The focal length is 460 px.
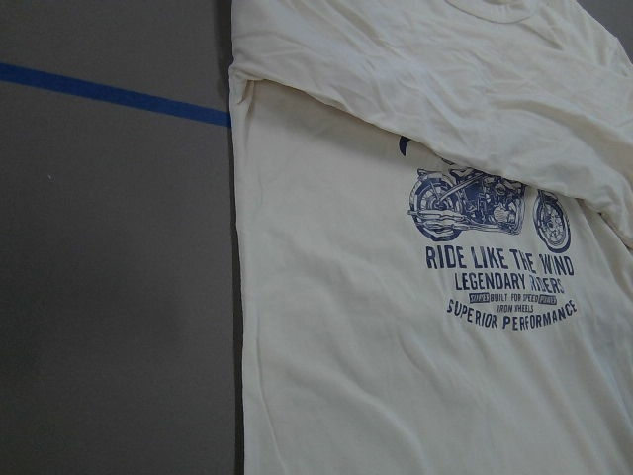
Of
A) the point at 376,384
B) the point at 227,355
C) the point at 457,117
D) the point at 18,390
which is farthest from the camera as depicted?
the point at 457,117

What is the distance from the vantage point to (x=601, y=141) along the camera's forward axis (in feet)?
1.467

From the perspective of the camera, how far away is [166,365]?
0.243 metres

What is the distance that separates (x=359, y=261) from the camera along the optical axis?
0.996 feet

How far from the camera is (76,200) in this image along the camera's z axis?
24.2 centimetres

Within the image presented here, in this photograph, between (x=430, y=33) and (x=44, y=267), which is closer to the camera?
(x=44, y=267)

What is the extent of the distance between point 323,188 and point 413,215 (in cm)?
7.3

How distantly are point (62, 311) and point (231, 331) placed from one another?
0.086 m

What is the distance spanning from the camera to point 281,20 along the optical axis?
0.315 metres

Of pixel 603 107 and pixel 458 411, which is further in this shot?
pixel 603 107

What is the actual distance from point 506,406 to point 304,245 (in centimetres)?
18.7

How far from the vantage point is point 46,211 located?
0.770 ft

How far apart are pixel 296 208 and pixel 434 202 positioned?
11.4 cm

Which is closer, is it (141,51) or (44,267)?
(44,267)

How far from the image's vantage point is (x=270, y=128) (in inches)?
11.79

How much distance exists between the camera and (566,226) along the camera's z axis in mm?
403

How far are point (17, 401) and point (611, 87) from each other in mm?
578

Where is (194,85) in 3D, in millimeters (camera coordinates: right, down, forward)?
(-76, -96, 284)

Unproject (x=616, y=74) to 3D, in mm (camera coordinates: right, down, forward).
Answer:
(324, -179, 494)

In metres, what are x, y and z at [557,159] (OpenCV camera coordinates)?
(0.210, -0.070, 0.402)

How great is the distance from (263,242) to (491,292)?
17.8 centimetres

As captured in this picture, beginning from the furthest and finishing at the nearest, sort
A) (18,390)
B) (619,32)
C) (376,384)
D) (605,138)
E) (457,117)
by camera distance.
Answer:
(619,32), (605,138), (457,117), (376,384), (18,390)

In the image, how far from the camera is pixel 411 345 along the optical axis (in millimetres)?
305
